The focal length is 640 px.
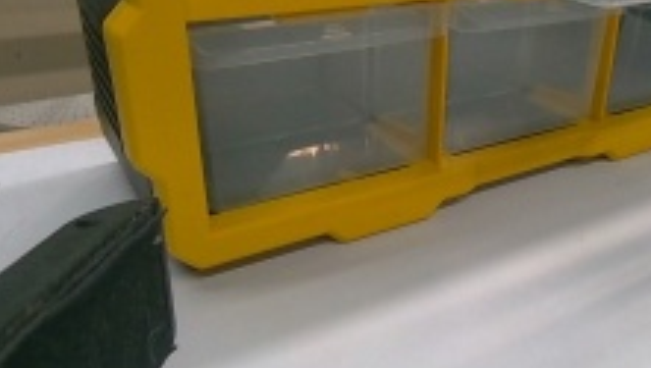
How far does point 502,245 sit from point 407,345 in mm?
85

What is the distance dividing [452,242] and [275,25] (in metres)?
0.129

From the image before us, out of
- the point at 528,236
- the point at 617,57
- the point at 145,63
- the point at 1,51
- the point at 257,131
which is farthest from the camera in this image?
the point at 1,51

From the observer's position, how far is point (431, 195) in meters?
0.313

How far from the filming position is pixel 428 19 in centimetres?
27.3

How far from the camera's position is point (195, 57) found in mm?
236

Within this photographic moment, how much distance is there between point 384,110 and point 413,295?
8.8 cm

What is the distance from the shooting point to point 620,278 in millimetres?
268

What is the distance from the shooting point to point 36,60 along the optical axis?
4.355ft

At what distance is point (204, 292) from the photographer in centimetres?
27.0

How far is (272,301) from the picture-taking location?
10.38 inches

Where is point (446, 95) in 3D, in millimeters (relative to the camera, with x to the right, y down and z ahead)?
(59, -43, 303)

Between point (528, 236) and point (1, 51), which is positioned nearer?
point (528, 236)

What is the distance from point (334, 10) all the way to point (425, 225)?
0.117 meters

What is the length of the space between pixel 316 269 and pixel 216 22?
0.112 metres

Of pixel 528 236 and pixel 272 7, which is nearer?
pixel 272 7

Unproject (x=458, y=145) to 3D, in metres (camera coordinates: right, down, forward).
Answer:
(0.070, -0.020, 0.328)

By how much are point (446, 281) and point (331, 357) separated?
2.62 inches

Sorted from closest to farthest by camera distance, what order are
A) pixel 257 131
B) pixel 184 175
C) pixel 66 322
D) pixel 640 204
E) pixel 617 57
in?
pixel 66 322
pixel 184 175
pixel 257 131
pixel 640 204
pixel 617 57

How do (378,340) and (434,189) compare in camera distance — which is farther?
(434,189)

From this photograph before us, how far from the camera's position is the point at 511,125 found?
13.49 inches

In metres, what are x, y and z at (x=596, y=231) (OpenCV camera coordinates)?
(0.135, 0.023, 0.303)

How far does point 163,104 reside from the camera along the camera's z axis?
23.3 cm
